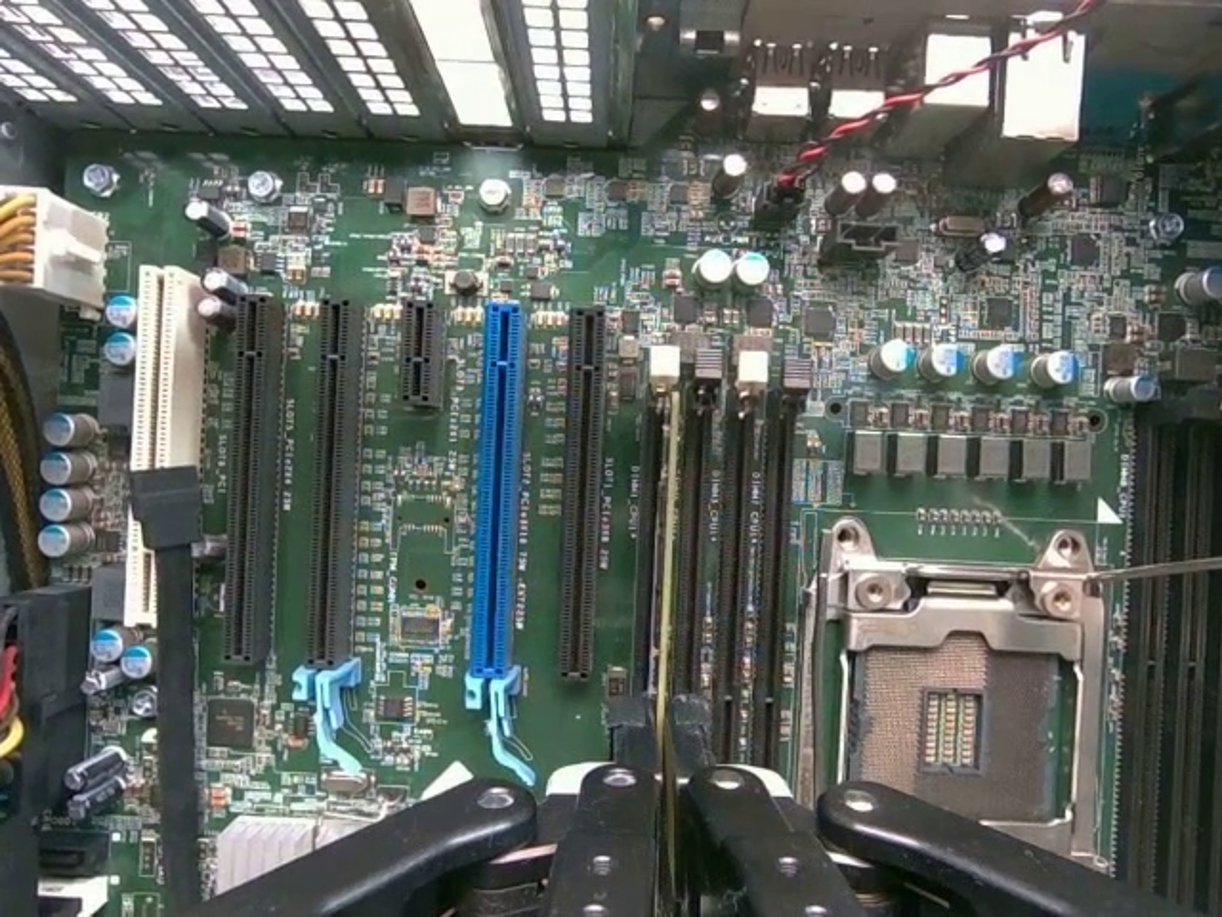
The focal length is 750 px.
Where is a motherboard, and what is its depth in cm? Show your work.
Location: (558, 438)
Opposite edges: (60, 527), (1129, 523)
Size in pixels = sqrt((1129 - 60)^2 + (527 - 523)^2) = 1069 px
Actual size ≈ 26.9 cm
Depth = focal length * actual size / size in pixels = 750 * 26.9 / 1069 = 18.9 cm
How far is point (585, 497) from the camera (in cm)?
18.6
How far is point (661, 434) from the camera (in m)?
0.187
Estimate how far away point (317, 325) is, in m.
0.190
